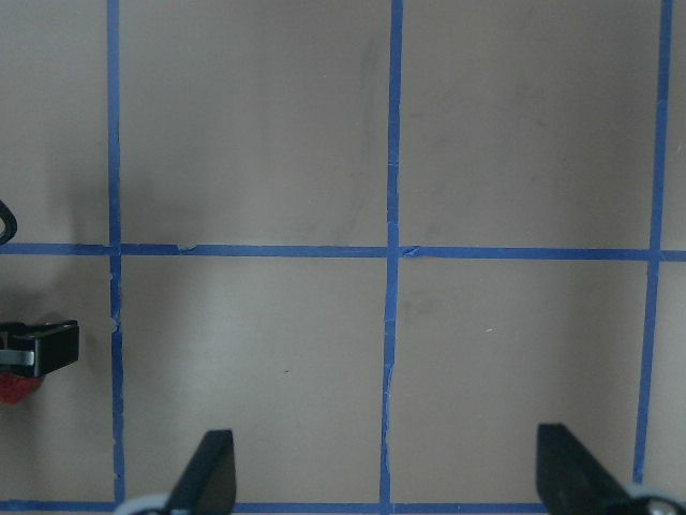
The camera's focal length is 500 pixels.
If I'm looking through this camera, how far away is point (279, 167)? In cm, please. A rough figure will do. 43 cm
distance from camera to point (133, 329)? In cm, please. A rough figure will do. 44 cm
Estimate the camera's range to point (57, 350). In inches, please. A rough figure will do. 14 in
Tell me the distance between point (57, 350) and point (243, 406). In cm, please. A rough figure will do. 16 cm
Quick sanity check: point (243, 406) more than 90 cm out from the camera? no
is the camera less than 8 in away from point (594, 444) no
